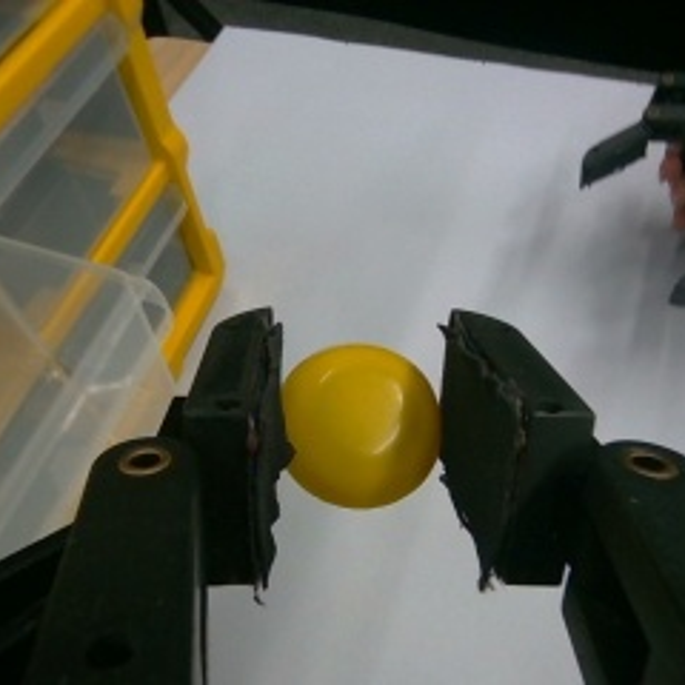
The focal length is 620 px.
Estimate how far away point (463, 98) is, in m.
0.509
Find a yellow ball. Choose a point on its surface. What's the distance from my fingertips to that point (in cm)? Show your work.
Where the fingertips would meet: at (355, 384), depth ~ 11.4 cm
Yellow ball: at (363, 415), depth ~ 8.9 cm
Forward = object depth - fingertip depth = 8.9 - 11.4 = -2.5 cm
Right of the fingertips ~ -0.1 cm
Down from the fingertips ~ 0.3 cm
Total distance = sqrt(forward**2 + right**2 + down**2) = sqrt((-2.5)**2 + (-0.1)**2 + 0.3**2) = 2.5 cm
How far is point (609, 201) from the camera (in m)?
0.436
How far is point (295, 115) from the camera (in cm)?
51.7
